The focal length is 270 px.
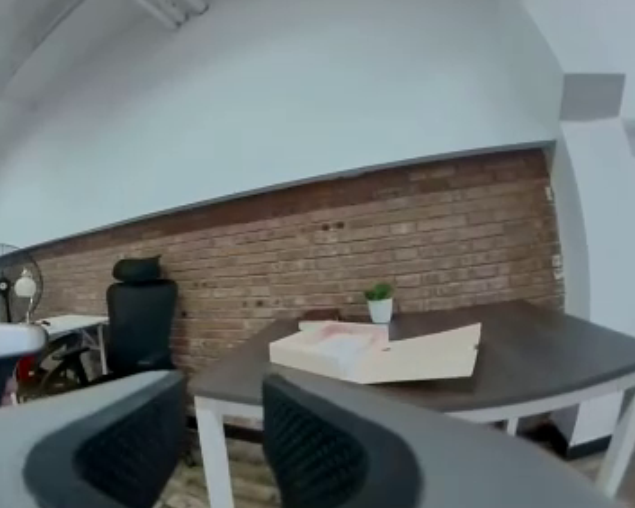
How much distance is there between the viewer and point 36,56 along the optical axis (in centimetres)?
119.5

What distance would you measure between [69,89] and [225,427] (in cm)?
310.3

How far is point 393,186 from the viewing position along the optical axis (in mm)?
1313

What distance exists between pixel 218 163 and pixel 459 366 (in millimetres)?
1317

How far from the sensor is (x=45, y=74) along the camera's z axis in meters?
1.427

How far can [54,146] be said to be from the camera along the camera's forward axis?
155.4 cm

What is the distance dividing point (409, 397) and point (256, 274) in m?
1.020

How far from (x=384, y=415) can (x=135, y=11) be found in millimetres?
2648

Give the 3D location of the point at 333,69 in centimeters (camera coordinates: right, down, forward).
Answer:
(12.6, -89.9, 121.4)

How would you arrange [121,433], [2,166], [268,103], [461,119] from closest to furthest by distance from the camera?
[121,433] → [461,119] → [268,103] → [2,166]

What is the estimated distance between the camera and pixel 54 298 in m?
1.711

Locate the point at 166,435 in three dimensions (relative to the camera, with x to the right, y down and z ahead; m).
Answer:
(-0.050, 0.068, 0.078)

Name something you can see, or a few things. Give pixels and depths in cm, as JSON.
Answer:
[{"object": "small green plant", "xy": [378, 305], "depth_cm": 118.0}, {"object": "brick wall", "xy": [387, 235], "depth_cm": 131.9}]

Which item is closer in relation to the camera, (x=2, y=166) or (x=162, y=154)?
(x=162, y=154)

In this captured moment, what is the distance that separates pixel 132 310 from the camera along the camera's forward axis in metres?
1.311

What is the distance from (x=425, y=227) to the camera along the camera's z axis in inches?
50.88

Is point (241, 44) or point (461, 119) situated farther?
point (241, 44)

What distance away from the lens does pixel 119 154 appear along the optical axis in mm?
1418
